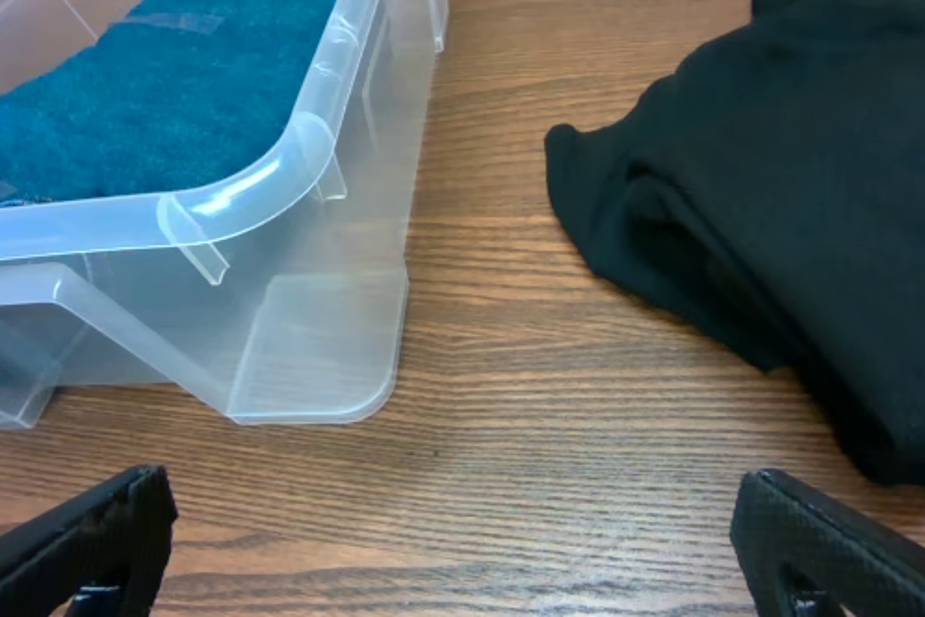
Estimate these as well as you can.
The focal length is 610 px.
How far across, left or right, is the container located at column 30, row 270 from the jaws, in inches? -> 4.4 in to the left, approximately.
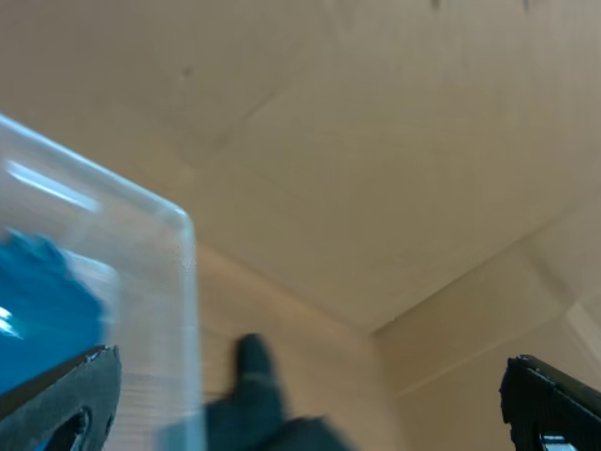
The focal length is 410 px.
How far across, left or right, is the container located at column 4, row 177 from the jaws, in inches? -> 11.4 in to the left, approximately.
